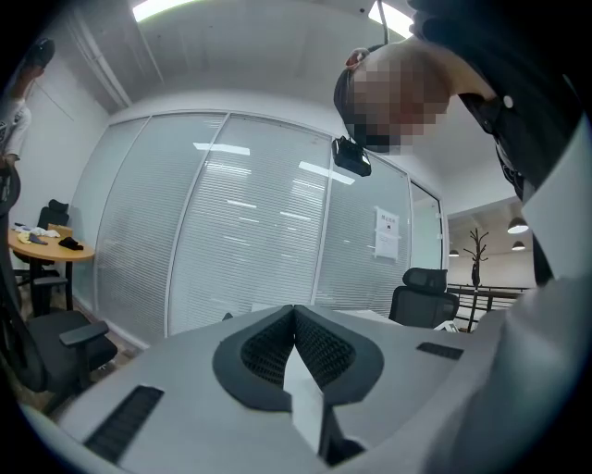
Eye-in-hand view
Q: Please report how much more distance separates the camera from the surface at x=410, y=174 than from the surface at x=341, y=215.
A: Around 267 millimeters.
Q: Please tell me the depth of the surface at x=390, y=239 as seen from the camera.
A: Around 1185 millimeters.
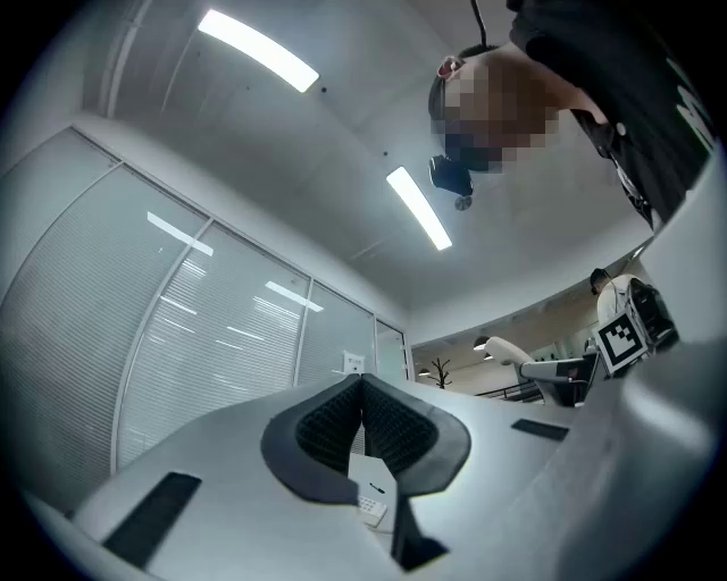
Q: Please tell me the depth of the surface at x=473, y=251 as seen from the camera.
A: Around 2751 millimeters.
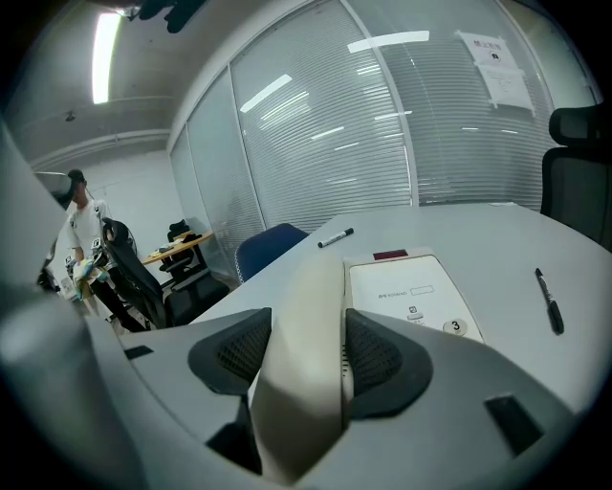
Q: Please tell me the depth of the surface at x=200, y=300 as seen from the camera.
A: Around 764 millimeters.
